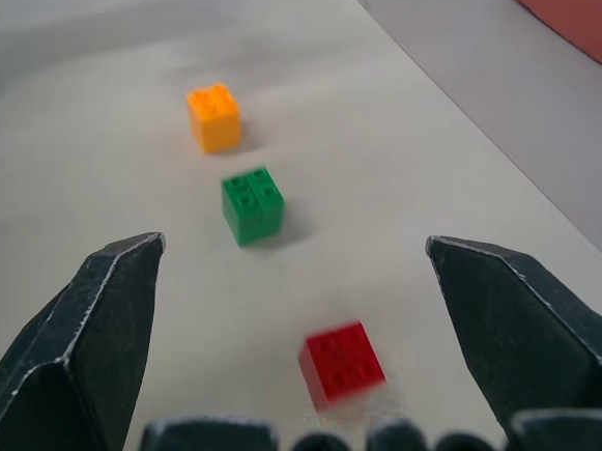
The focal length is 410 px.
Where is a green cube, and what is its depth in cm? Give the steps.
Location: (253, 202)
Edge pixels: (241, 173), (264, 236)
Size in pixels = √((264 − 241)² + (236 − 173)²) = 67 px
Real size ≈ 4.4 cm
Distance = focal length × real size / size in pixels = 410 × 4.4 / 67 = 26.9 cm
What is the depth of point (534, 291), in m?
0.067
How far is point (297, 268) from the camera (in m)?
0.259
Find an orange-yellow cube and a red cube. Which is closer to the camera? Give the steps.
Orange-yellow cube: at (213, 108), depth ≈ 28.8 cm
Red cube: at (340, 367), depth ≈ 19.6 cm
Comparison: 19.6 < 28.8
Closer to the camera: red cube
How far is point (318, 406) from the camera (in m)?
0.204
